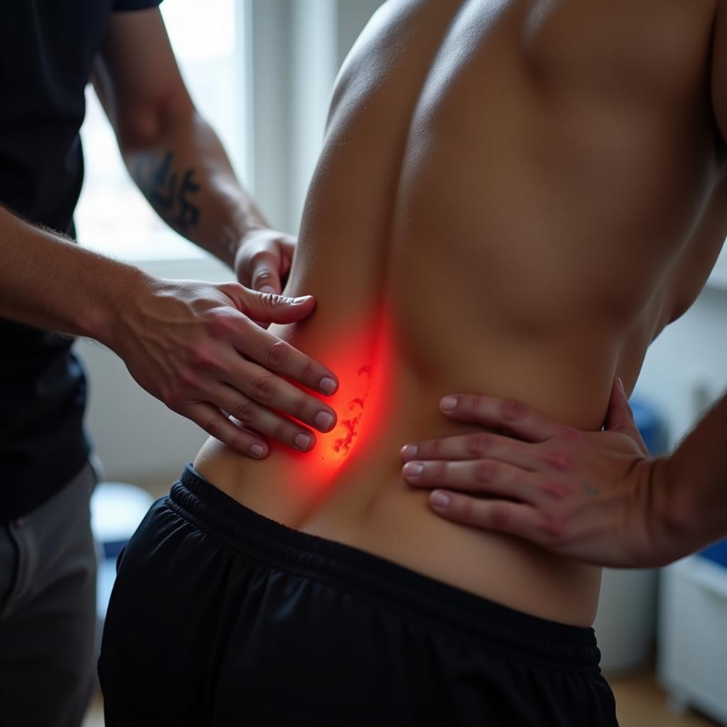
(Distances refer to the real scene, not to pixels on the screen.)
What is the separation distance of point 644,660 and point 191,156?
1.78m

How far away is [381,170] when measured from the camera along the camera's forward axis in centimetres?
88

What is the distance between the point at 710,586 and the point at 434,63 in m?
1.61

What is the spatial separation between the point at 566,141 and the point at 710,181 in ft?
0.46

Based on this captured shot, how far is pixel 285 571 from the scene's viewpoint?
2.56 ft

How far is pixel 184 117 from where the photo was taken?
1.51 m

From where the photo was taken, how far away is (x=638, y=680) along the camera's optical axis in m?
2.30

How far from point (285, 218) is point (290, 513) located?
2.54 metres

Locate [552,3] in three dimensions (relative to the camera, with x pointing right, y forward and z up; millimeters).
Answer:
(164, 768, 312)

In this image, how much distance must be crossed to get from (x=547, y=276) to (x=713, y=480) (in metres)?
0.22

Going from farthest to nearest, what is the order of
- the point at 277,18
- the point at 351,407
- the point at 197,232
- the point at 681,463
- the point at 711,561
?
the point at 277,18
the point at 711,561
the point at 197,232
the point at 351,407
the point at 681,463

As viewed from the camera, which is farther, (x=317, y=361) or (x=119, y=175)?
(x=119, y=175)

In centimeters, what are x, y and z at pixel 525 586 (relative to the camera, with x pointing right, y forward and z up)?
(14, 78, -20)

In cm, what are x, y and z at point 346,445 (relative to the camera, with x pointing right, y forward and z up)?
(-2, 87, -8)

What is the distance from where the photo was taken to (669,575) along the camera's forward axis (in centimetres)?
220

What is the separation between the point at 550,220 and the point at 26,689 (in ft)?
3.65

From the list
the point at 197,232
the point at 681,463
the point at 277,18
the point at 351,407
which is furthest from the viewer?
the point at 277,18

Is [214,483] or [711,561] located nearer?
[214,483]

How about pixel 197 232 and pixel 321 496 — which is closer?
pixel 321 496

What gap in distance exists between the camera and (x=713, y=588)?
6.68ft

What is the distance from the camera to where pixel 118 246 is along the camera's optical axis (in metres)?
3.22

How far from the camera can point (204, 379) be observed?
898 millimetres

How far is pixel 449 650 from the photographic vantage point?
716 millimetres
